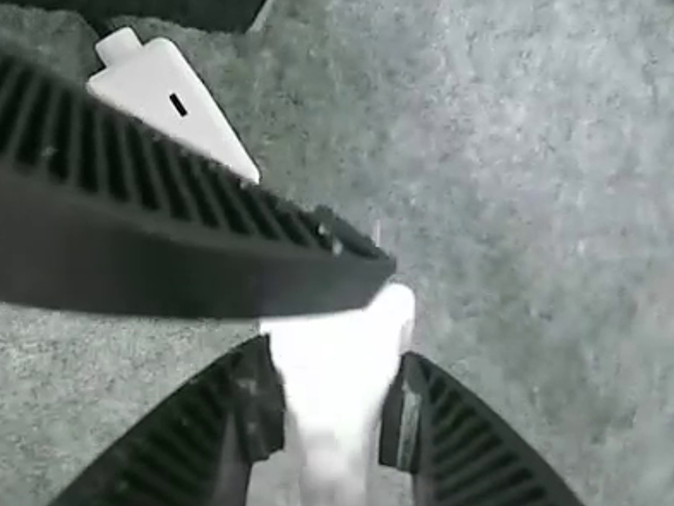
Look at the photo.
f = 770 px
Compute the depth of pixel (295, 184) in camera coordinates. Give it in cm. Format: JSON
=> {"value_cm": 24.7}
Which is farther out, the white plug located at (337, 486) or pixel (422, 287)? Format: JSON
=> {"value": "pixel (422, 287)"}
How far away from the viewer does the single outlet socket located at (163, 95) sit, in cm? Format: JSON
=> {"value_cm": 21.8}
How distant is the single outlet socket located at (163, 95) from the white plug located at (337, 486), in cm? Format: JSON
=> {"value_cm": 13.7}
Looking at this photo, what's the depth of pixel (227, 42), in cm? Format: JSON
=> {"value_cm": 23.4}
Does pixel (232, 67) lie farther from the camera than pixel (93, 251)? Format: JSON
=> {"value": true}
